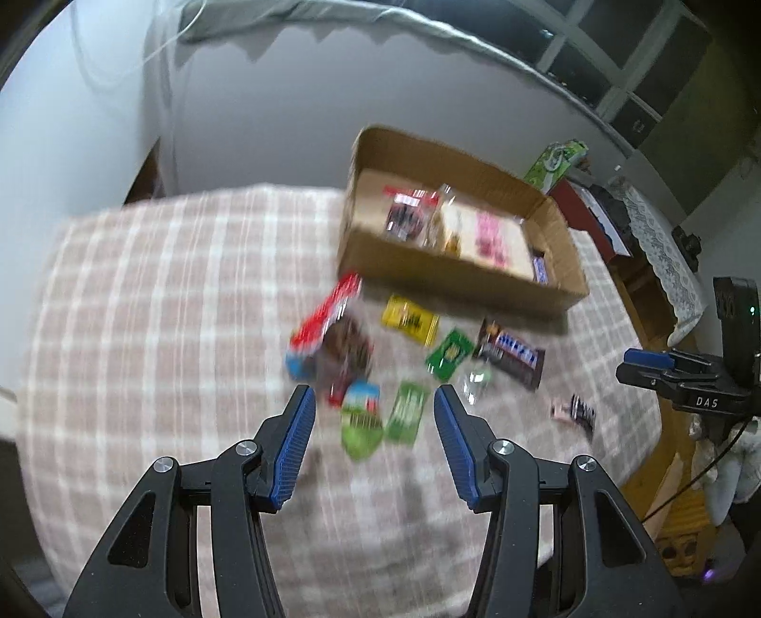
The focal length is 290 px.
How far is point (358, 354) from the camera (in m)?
0.18
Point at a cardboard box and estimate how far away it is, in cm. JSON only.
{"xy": [392, 157], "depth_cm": 30.0}
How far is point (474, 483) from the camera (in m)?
0.07
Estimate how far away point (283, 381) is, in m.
0.19
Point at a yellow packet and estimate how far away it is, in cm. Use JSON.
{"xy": [403, 314], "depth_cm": 23.6}
